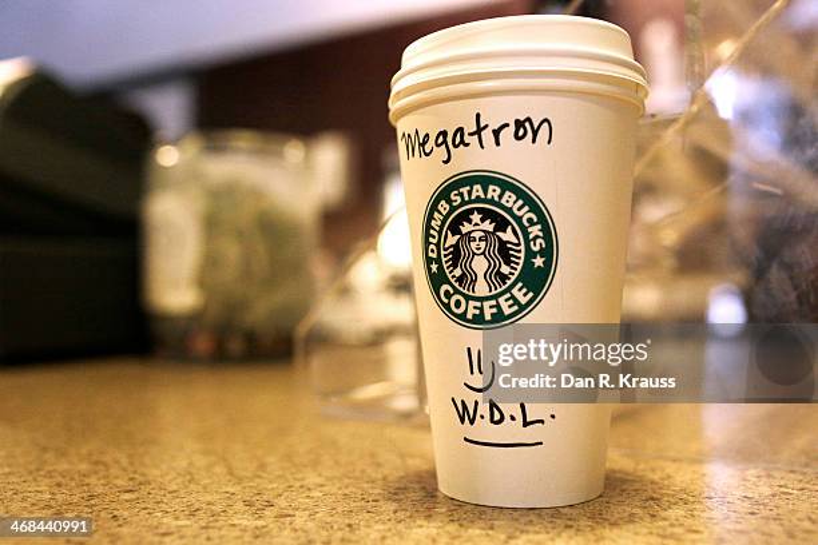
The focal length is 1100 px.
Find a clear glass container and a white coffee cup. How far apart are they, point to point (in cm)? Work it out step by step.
Clear glass container: at (229, 243), depth ~ 79.7 cm
White coffee cup: at (513, 233), depth ~ 34.2 cm
Offset across the image ~ 16.4 cm
Depth offset = 79.7 - 34.2 = 45.5 cm
Total distance = sqrt(offset across the image**2 + depth offset**2) = sqrt(16.4**2 + 45.5**2) = 48.4 cm
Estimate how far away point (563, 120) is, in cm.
34.2
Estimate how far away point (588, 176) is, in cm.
34.6
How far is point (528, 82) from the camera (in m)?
0.337
